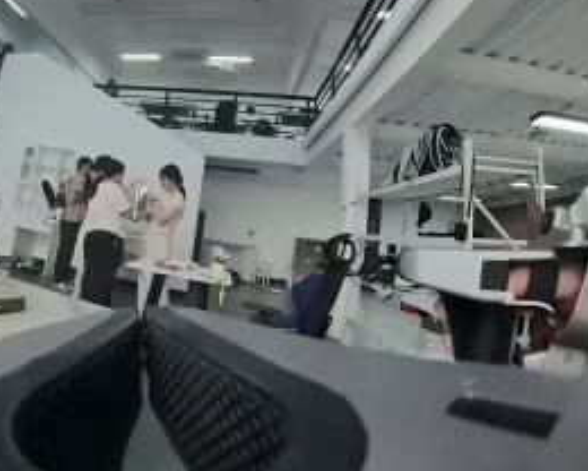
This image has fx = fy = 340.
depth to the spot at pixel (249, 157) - 258.1 inches
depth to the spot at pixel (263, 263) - 300.3 inches
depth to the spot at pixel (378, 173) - 302.9 inches
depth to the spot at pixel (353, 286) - 170.4 inches
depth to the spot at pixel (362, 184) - 170.6 inches
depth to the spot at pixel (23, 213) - 164.6 inches
